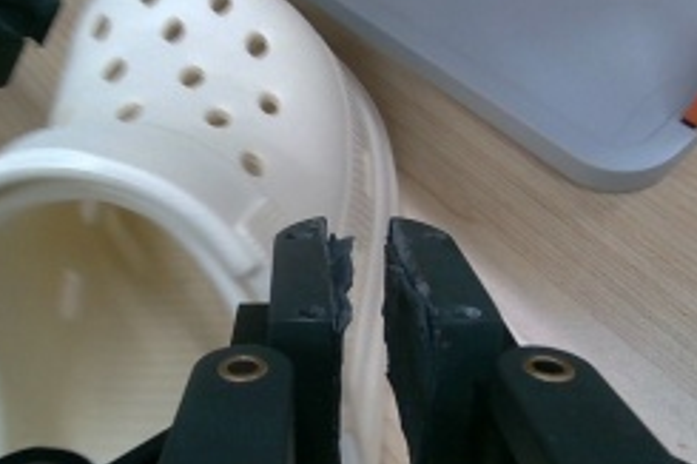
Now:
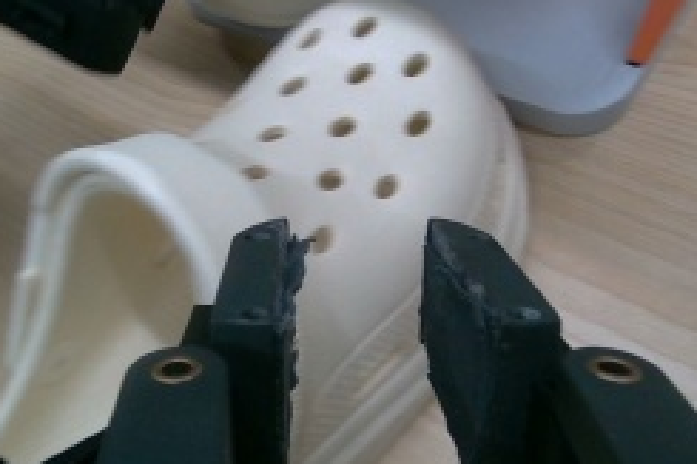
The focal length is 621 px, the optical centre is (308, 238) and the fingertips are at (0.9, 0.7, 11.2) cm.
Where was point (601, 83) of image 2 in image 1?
[644, 139]
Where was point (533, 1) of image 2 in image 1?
[592, 21]
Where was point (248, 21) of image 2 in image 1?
out of view
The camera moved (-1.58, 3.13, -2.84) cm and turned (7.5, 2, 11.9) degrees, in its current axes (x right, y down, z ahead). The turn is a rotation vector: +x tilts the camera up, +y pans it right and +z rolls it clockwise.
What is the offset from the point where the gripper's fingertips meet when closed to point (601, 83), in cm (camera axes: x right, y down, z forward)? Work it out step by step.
Match in image 1: (644, 139)
Lens distortion: small
Without the rotation = (644, 139) rotated by (-7.5, -2, -11.9) degrees = (592, 159)
Disparity in y = 159 − 83 = 76 px
Pixels from centre = 159 − 238 = -79 px
Depth = (focal length × move down − pixels from centre × move ahead) ÷ disparity = (621 × 3.13 − (-79) × (-2.84)) ÷ 76 = (1943.73 − 224.36) ÷ 76 = 1719.37 ÷ 76 = 22.6 cm
Right of the camera = (x − centre x) × depth ÷ focal length = (601 − 308) × 22.6 ÷ 621 = 10.7 cm
Down from the camera = (y − centre y) × depth ÷ focal length = (83 − 238) × 22.6 ÷ 621 = -5.6 cm
From the fingertips = (right, down, depth) − fingertips = (10.7, -5.6, 22.6) − (0.9, 0.7, 11.2) = (9.8, -6.3, 11.4) cm
Is that point where the fingertips would close? no
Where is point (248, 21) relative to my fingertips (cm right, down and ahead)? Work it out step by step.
Match in image 1: out of view, so can't triangulate
Estimated depth ≈ 29.1 cm
Right of the camera = (x − centre x) × depth ÷ focal length = (248 − 308) × 29.1 ÷ 621 = -2.8 cm
Down from the camera = (y − centre y) × depth ÷ focal length = (21 − 238) × 29.1 ÷ 621 = -10.2 cm
From the fingertips = (right, down, depth) − fingertips = (-2.8, -10.2, 29.1) − (0.9, 0.7, 11.2) = (-3.7, -10.9, 17.9) cm
Is that point where the fingertips would close? no
